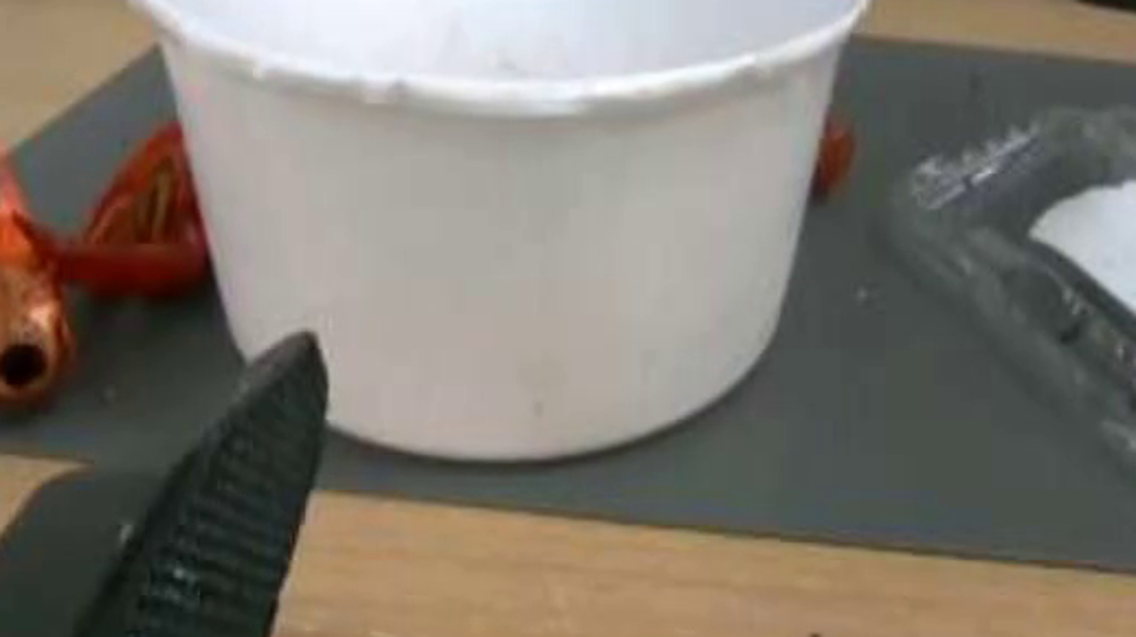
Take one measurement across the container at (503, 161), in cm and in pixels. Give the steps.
Actual size ≈ 16.8 cm
Edges: (192, 161), (811, 161)
Size in pixels = 811 - 192 = 619 px
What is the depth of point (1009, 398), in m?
0.34
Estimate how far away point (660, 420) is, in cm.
30.5
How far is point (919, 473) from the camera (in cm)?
30.5
